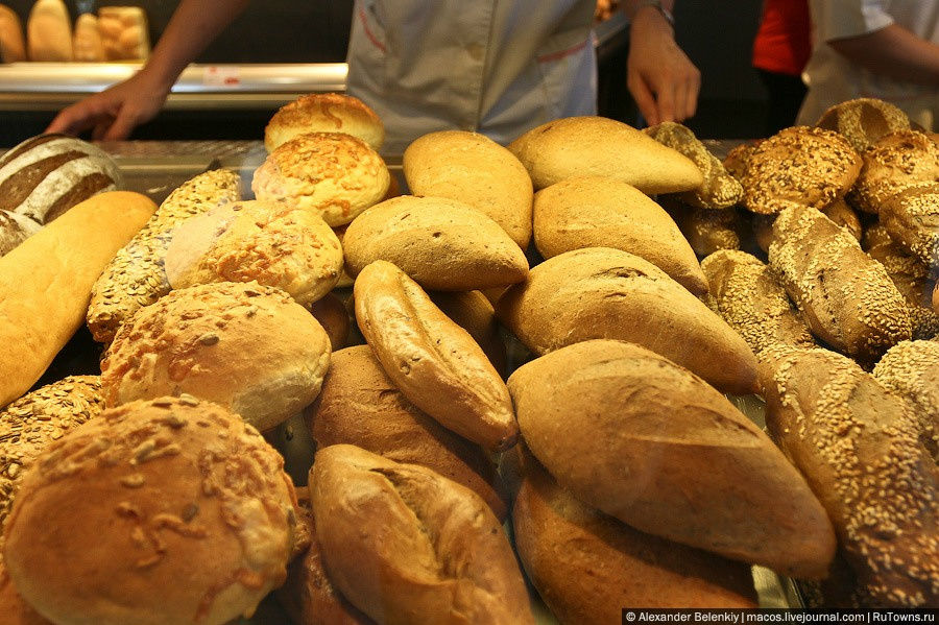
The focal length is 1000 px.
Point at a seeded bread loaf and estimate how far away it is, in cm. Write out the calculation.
Location: (149, 253)
Edges: (91, 330), (222, 169)
Size in pixels = √((222 − 91)² + (330 − 169)²) = 208 px
Physical size ≈ 12.2 cm
Distance = focal length × physical size ÷ size in pixels = 1000 × 12.2 ÷ 208 = 58.7 cm
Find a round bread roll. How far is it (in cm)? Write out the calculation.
Location: (220, 353)
Edges: (107, 351), (329, 353)
Size in pixels = √((329 − 107)² + (353 − 351)²) = 222 px
Physical size ≈ 10.1 cm
Distance = focal length × physical size ÷ size in pixels = 1000 × 10.1 ÷ 222 = 45.5 cm
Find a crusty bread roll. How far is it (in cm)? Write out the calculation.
Location: (668, 456)
Edges: (521, 368), (834, 553)
Size in pixels = √((834 − 521)² + (553 − 368)²) = 364 px
Physical size ≈ 14.8 cm
Distance = focal length × physical size ÷ size in pixels = 1000 × 14.8 ÷ 364 = 40.7 cm
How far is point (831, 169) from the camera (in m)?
0.681
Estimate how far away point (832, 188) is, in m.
0.671
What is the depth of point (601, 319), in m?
0.496
